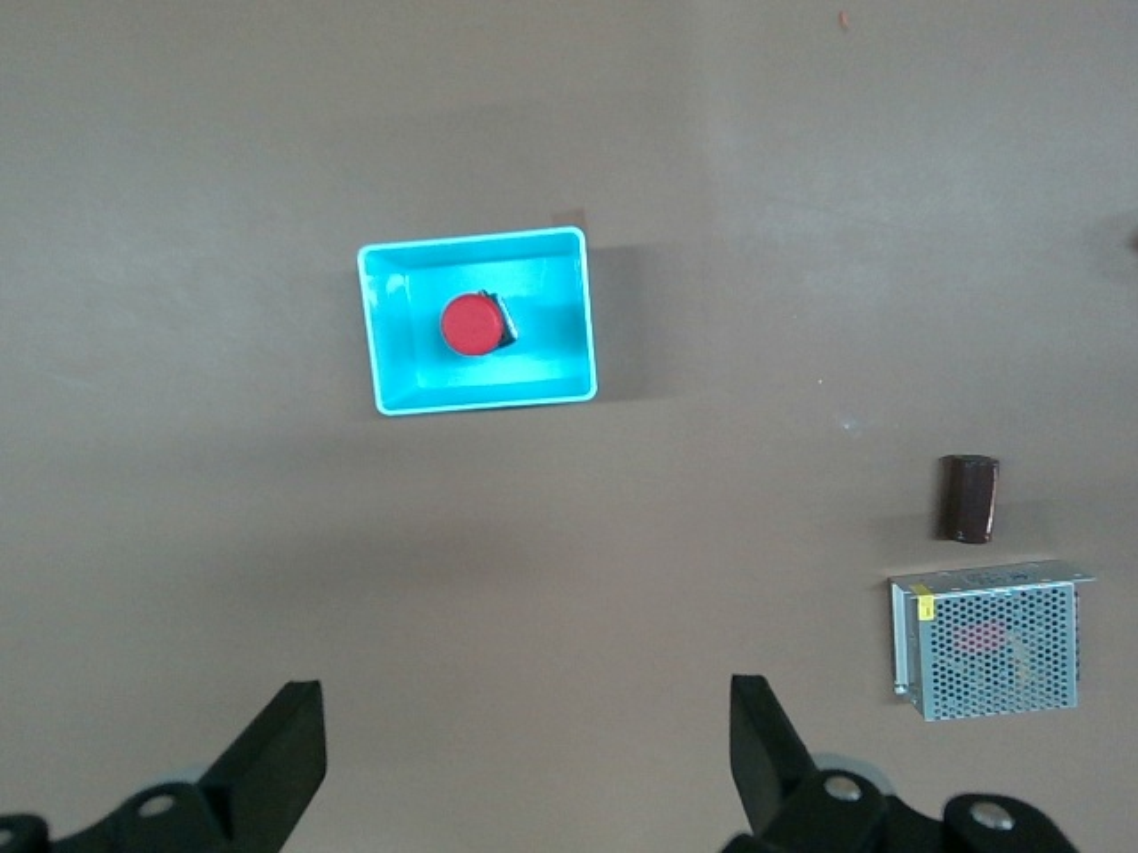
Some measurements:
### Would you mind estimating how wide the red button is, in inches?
About 1.4in

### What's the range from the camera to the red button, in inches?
About 16.1in

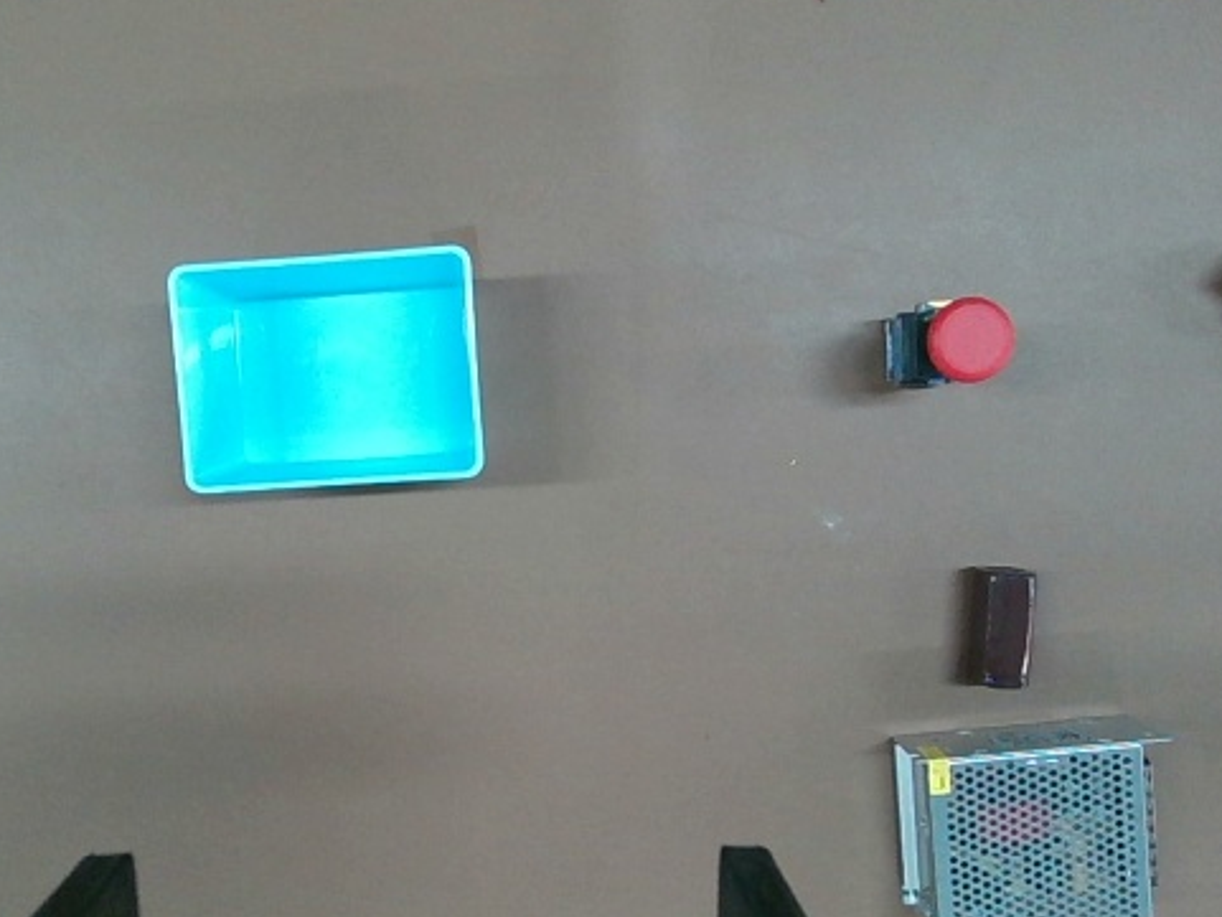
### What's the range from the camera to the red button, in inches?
About 17.6in

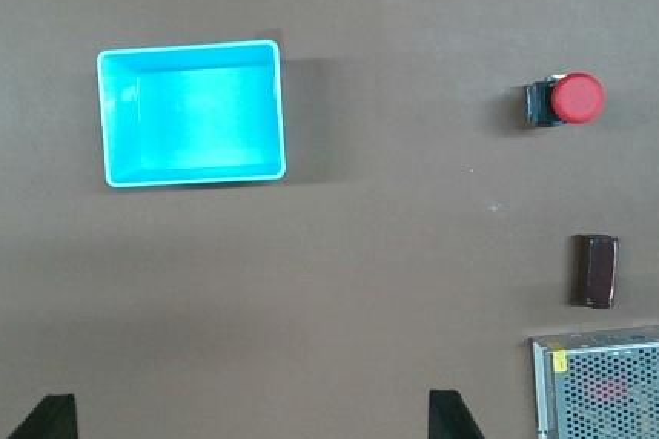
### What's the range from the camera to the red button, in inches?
About 17.8in

